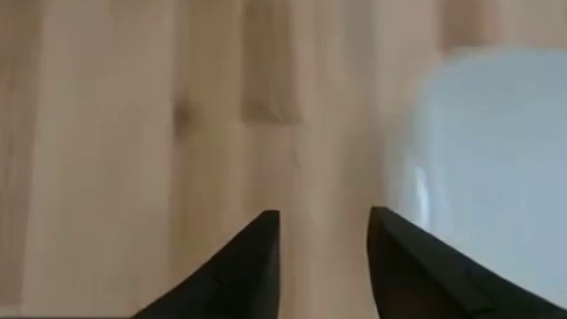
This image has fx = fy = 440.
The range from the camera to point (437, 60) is 29.5 cm.
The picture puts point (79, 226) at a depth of 27.4 cm.
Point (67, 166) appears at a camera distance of 27.9 cm.
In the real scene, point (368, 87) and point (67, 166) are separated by 20.1 cm, point to point.
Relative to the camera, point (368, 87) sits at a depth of 29.1 cm.
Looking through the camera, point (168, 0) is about 29.6 cm away.
